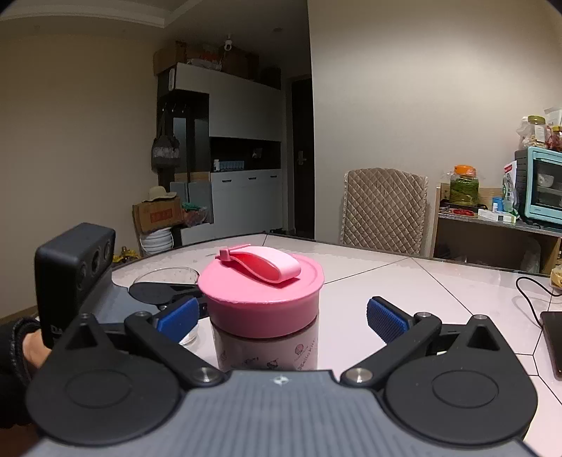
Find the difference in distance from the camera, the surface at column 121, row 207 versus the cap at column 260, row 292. ~1.85 m.
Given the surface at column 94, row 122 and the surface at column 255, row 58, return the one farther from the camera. The surface at column 255, row 58.
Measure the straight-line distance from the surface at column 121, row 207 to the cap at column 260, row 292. ~2.36 m.
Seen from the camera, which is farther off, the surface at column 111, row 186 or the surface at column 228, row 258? The surface at column 111, row 186.
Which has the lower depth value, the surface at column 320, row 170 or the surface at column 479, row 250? The surface at column 479, row 250.
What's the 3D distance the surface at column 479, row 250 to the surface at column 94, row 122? ~2.82 m.
